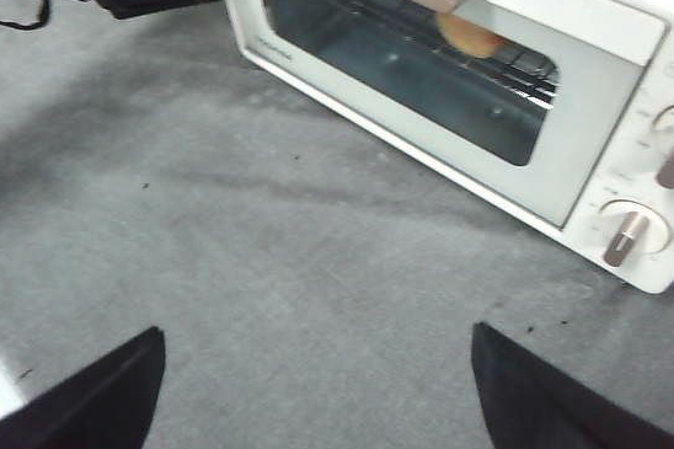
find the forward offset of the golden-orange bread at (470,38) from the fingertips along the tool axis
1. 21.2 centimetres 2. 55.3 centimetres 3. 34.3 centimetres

1

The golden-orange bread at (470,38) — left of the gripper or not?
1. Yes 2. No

2

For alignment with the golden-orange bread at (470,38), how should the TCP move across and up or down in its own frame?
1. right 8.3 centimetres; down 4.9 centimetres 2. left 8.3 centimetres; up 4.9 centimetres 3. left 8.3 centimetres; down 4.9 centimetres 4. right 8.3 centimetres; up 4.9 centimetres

4

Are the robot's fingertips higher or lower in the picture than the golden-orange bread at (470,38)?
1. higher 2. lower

2

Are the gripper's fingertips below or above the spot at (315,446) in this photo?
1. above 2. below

1

